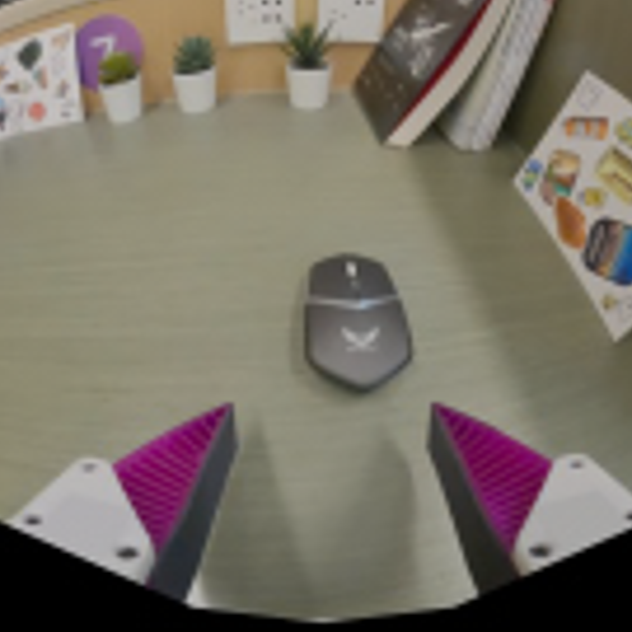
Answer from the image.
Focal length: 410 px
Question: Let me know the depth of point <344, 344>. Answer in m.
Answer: 0.233 metres

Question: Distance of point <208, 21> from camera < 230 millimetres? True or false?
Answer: false

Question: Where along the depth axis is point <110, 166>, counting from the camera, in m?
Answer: 0.394 metres

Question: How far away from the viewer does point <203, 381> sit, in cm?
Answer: 24.4 centimetres

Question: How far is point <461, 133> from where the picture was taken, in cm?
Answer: 40.7 centimetres

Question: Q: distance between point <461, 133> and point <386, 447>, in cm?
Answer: 35.6 centimetres

